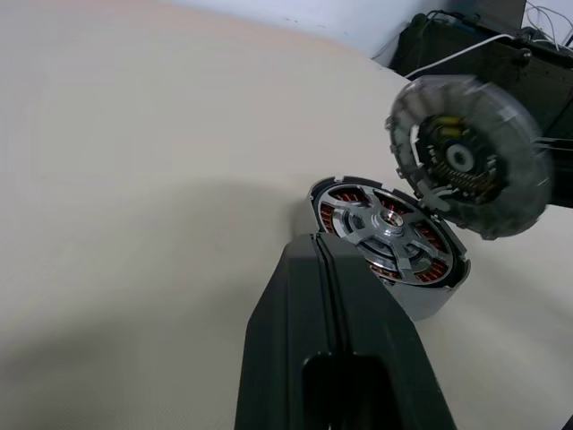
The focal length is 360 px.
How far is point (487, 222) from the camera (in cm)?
17.4
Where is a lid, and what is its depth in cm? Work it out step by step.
Pixel: (462, 136)
Edge pixels: (394, 102), (547, 202)
Apparent size = sqrt((547 - 394)**2 + (202 - 102)**2) = 183 px
Actual size ~ 8.5 cm
Depth = focal length * actual size / apparent size = 360 * 8.5 / 183 = 16.7 cm
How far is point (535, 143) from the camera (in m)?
0.139
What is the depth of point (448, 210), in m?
0.191
